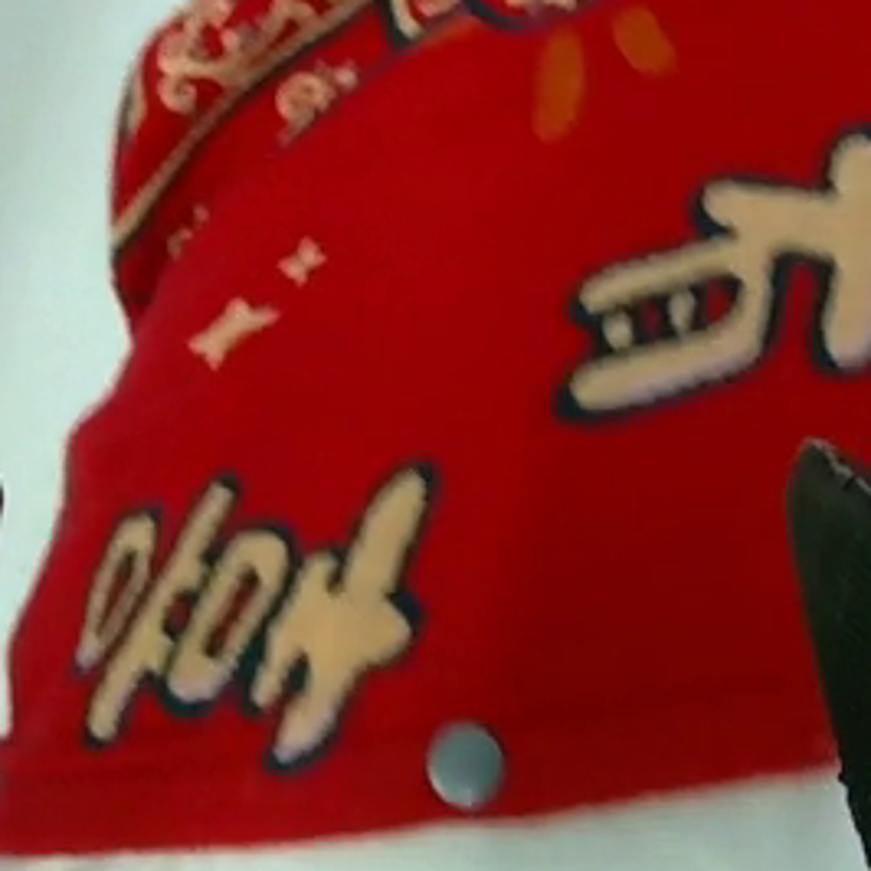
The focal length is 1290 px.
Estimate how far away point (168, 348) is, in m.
0.328
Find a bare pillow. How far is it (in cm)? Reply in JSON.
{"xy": [486, 509], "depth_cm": 25.5}
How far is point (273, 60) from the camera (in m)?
0.347
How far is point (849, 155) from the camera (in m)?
0.267
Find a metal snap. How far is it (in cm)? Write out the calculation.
Position in the image: (463, 761)
Edges: (464, 725), (464, 810)
Apparent size = 810 - 725 = 85 px
Actual size ≈ 1.5 cm
Depth = focal length * actual size / apparent size = 1290 * 1.5 / 85 = 22.8 cm
